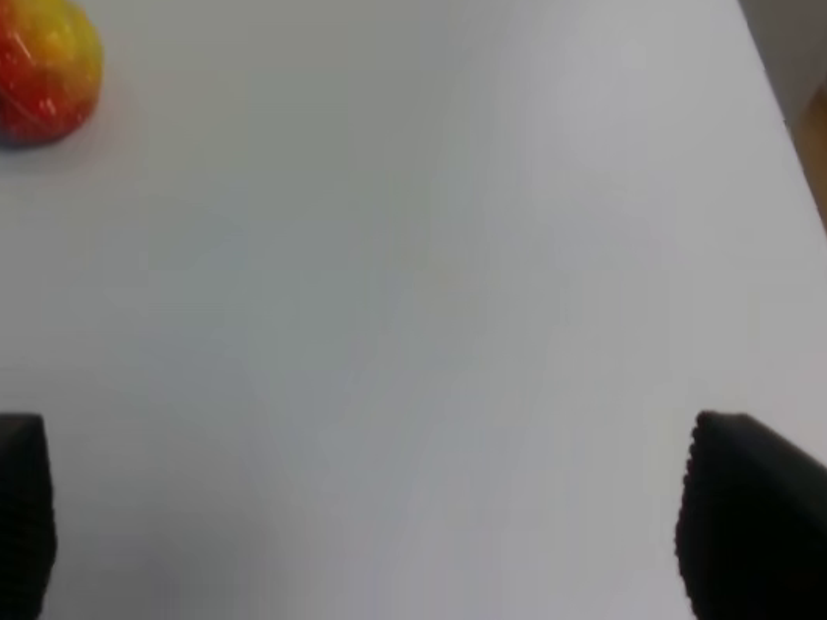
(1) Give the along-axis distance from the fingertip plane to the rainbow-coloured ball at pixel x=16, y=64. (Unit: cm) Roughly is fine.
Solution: About 27 centimetres, forward only.
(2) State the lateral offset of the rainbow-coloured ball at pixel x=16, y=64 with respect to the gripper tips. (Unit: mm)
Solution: For the rainbow-coloured ball at pixel x=16, y=64: 123 millimetres left.
